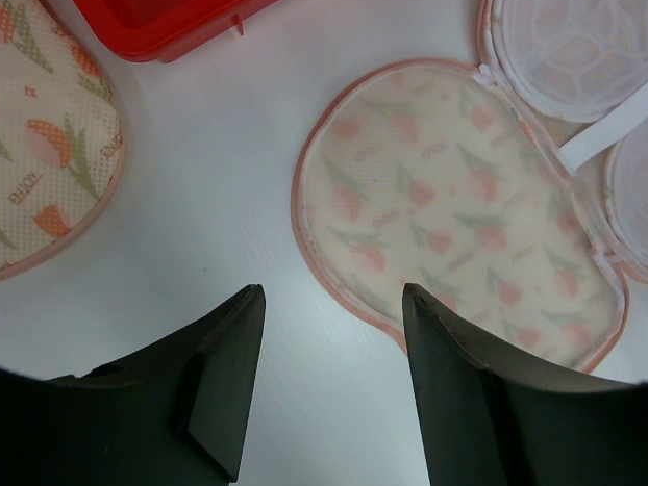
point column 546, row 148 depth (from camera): 31.8 centimeters
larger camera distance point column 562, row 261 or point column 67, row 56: point column 562, row 261
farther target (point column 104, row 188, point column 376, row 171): point column 376, row 171
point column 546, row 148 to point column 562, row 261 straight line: 9.8 centimeters
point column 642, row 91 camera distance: 31.0 centimeters
